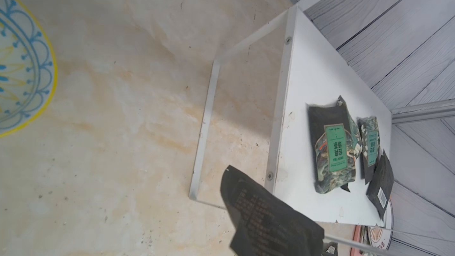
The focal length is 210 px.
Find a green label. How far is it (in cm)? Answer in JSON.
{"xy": [335, 130], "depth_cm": 24.0}
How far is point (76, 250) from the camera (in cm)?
22.4
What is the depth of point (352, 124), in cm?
28.1
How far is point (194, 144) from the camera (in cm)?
31.2
